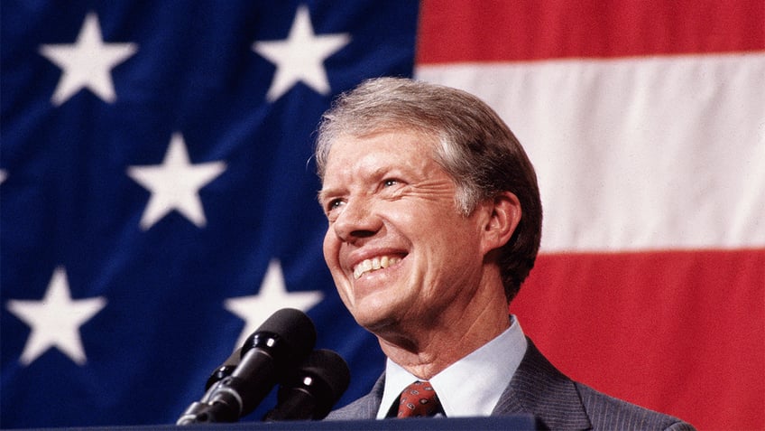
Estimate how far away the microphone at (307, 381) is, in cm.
378.2
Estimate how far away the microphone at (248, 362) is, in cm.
356.5
